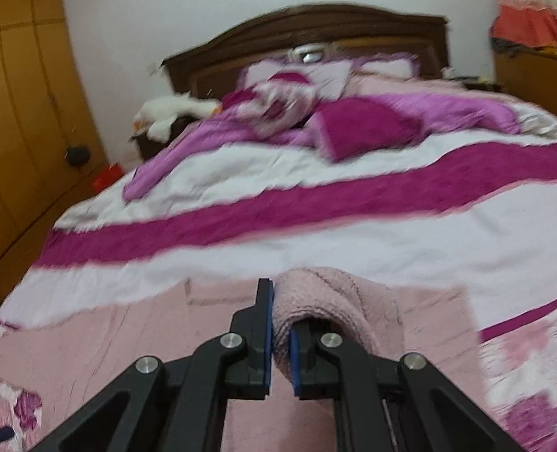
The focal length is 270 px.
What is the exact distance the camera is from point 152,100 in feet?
5.571

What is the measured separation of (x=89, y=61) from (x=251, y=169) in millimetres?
2276

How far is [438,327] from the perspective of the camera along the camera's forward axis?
20.6cm

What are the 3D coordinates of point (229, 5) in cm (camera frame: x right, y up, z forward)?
(-33.5, 153.8, 139.4)

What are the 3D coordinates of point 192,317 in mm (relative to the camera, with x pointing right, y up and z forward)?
(-106, -114, 310)

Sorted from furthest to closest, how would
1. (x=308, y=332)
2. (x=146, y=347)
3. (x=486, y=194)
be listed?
1. (x=486, y=194)
2. (x=146, y=347)
3. (x=308, y=332)

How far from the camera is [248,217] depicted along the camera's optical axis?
1.517 ft

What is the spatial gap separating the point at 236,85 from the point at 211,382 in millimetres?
1876

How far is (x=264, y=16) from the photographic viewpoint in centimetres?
140.7

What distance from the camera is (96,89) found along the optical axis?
1.774m

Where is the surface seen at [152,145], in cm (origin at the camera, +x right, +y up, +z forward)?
(-87.8, 55.7, 168.5)

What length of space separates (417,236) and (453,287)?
0.305ft

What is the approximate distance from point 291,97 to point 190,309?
1.981 ft

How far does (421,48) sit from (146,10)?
2.050 m

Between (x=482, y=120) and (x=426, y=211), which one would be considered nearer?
(x=426, y=211)

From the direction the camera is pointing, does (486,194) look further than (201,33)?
No

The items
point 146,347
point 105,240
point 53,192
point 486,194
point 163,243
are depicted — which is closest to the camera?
point 146,347

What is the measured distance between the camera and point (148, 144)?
66.31 inches

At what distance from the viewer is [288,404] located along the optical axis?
194mm

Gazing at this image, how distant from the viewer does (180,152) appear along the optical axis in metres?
0.664

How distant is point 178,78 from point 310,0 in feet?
3.683

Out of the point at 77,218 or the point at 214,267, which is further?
the point at 77,218

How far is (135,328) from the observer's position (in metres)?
0.301
